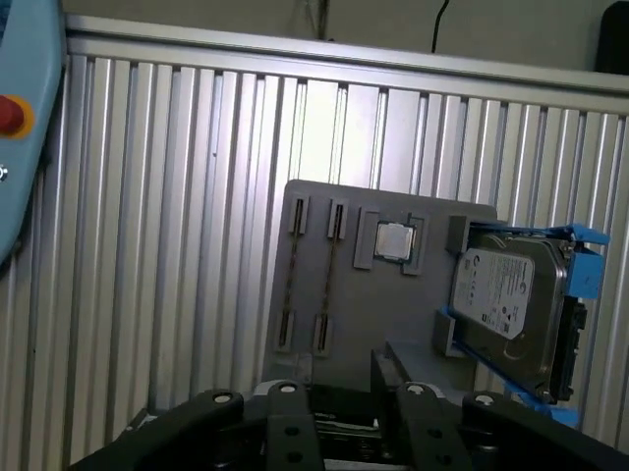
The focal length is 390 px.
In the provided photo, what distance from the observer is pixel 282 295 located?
1.213 ft

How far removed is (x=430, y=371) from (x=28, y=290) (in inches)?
15.02

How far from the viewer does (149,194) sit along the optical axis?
0.372 meters

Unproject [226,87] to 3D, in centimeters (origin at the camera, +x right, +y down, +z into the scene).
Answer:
(-8.4, -14.5, 36.7)

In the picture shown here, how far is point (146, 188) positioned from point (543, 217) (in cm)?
38.9

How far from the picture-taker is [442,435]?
0.089 metres

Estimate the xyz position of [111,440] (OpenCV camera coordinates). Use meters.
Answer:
(-0.205, 0.201, 0.386)

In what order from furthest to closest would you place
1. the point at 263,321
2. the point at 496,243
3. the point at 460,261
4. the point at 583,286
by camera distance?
the point at 263,321, the point at 460,261, the point at 496,243, the point at 583,286

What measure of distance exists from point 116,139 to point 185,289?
6.21 inches

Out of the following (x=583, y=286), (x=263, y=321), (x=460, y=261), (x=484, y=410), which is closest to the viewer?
(x=484, y=410)

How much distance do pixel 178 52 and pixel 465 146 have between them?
0.946 feet

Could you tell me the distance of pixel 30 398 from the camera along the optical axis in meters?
0.383

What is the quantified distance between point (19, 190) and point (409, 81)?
369mm

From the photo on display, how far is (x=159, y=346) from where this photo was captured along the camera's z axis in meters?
0.381

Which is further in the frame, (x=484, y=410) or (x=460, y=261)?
(x=460, y=261)

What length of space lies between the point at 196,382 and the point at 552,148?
1.384ft

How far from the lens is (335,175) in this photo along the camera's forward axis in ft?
1.231

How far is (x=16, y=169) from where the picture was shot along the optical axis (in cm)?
33.6

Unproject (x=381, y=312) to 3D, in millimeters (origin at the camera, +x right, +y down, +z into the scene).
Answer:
(64, 70, 376)

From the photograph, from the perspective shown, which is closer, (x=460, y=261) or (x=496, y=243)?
(x=496, y=243)

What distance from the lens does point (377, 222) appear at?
36.8 cm

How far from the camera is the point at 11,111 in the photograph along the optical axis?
1.043 feet
